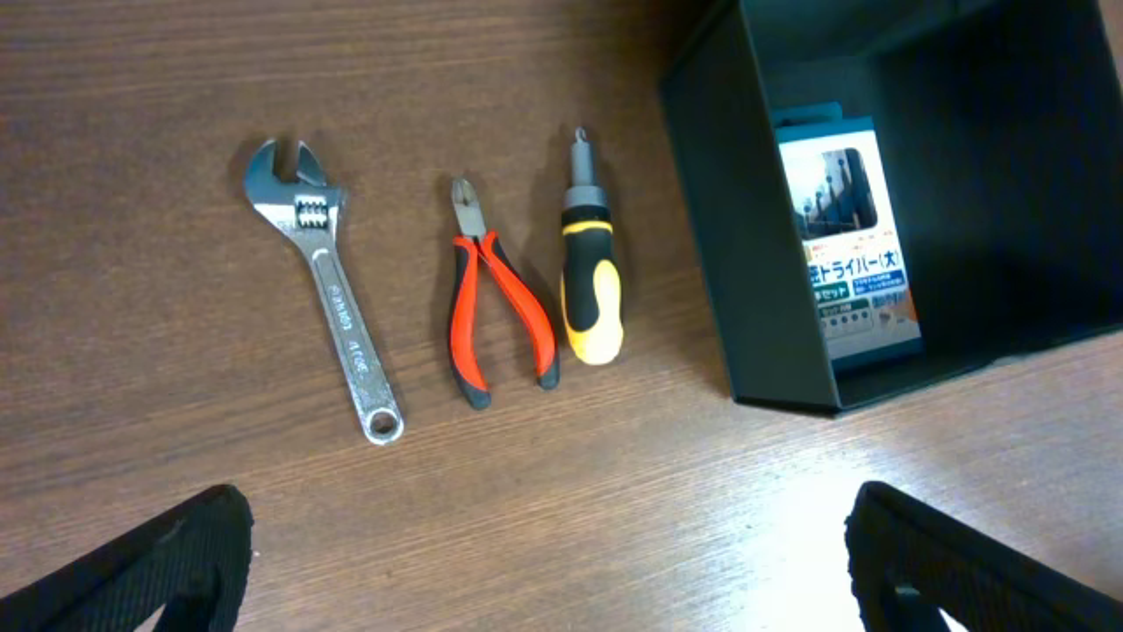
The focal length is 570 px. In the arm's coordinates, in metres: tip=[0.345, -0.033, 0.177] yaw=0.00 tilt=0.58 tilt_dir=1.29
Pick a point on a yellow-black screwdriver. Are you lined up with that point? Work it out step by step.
Yellow-black screwdriver: at (590, 272)
Going straight down, the gripper lands at: (489, 423)
Offset right in the picture ~ 0.044 m
Offset up in the picture ~ 0.072 m
Picture right, in the arm's axes = (cos(yaw), sin(yaw)) = (cos(0.00), sin(0.00)) = (1.000, 0.000)
Picture up, in the arm's axes = (-sin(yaw), cos(yaw)) = (0.000, 1.000)
Move = offset right * picture right + offset up * picture up = 0.044 * (1.000, 0.000) + 0.072 * (0.000, 1.000) = (0.044, 0.072) m
Target = tip + move = (0.345, -0.033) + (0.044, 0.072) = (0.389, 0.039) m
Distance to move = sqrt(0.044**2 + 0.072**2) = 0.084 m
Lined up (within 0.02 m)? 0.084 >= 0.02, so no
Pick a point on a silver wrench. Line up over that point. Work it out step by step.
Silver wrench: at (299, 204)
Going straight down, the gripper lands at: (489, 423)
Offset right in the picture ~ -0.090 m
Offset up in the picture ~ 0.100 m
Picture right, in the arm's axes = (cos(yaw), sin(yaw)) = (cos(0.00), sin(0.00)) = (1.000, 0.000)
Picture up, in the arm's axes = (-sin(yaw), cos(yaw)) = (0.000, 1.000)
Move = offset right * picture right + offset up * picture up = -0.090 * (1.000, 0.000) + 0.100 * (0.000, 1.000) = (-0.090, 0.100) m
Target = tip + move = (0.345, -0.033) + (-0.090, 0.100) = (0.255, 0.067) m
Distance to move = sqrt((-0.090)**2 + 0.100**2) = 0.135 m
Lined up before the move (within 0.02 m)? 0.135 >= 0.02, so no
